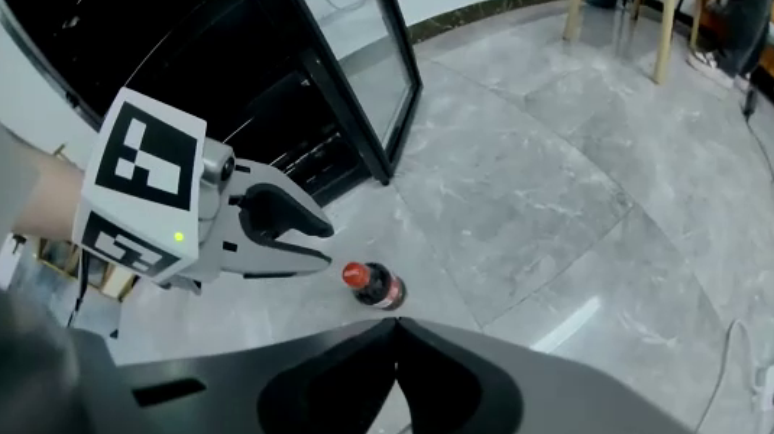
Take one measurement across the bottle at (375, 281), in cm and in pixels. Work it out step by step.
Physical size ≈ 6.1 cm
Endpoints: (360, 301), (386, 268)
Apparent size = sqrt((386 - 360)^2 + (301 - 268)^2) = 42 px
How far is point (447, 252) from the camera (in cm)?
40.7
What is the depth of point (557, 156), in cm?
42.6
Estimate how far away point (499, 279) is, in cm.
35.3
